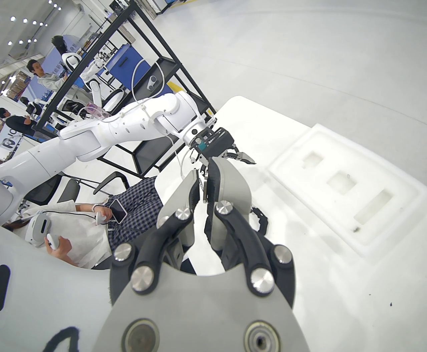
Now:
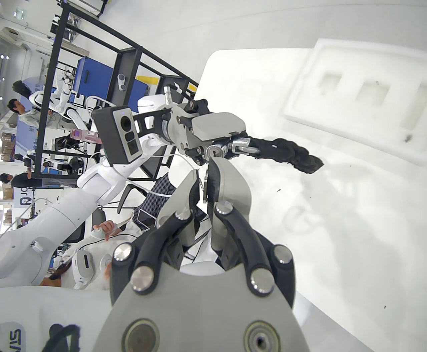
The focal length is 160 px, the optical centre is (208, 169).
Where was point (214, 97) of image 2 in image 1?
hidden
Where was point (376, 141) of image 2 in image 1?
[330, 222]
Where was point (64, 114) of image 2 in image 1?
[86, 83]
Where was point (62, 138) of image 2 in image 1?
[74, 102]
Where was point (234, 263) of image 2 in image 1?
on the gripper
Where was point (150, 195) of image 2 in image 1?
[131, 189]
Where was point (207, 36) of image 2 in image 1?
[240, 75]
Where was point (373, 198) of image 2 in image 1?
[313, 268]
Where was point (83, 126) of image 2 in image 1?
[99, 101]
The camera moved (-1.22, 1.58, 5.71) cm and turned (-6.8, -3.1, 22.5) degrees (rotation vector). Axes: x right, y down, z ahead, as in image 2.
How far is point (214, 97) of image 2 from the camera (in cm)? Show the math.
In image 1: hidden, so can't triangulate
Depth by eye ≈ 62.4 cm
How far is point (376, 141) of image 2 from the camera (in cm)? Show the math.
In image 1: (330, 222)
Lens distortion: too large to triangulate
Depth by eye ≈ 29.6 cm
